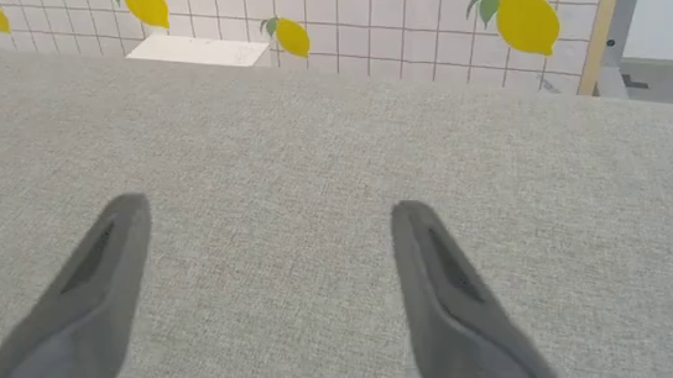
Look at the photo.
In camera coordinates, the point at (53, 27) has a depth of 1.053 metres.
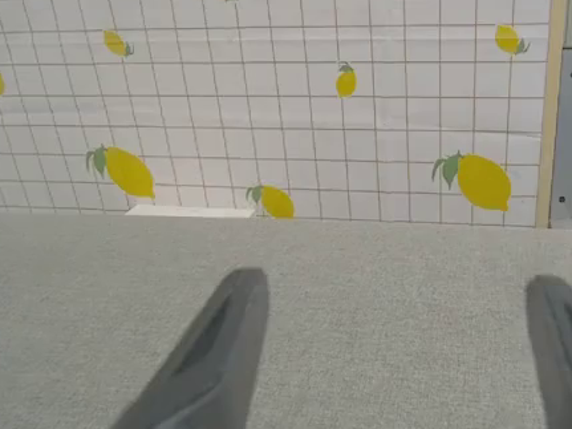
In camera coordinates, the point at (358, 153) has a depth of 1.014 metres.
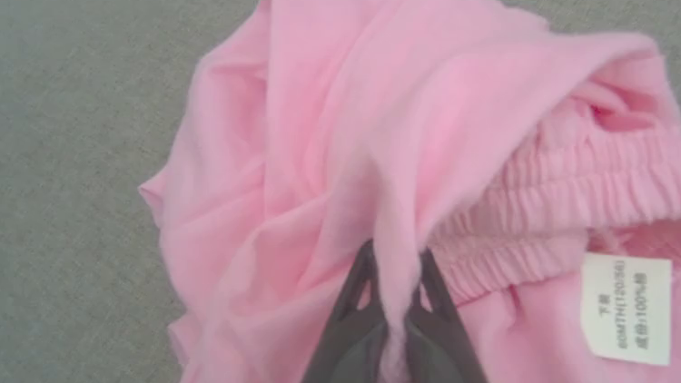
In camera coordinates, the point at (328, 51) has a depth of 0.145 metres.
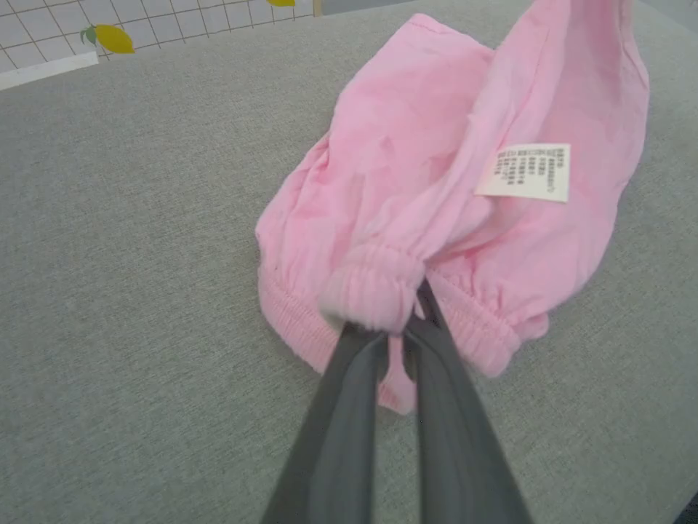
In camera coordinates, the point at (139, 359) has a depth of 0.173 metres.
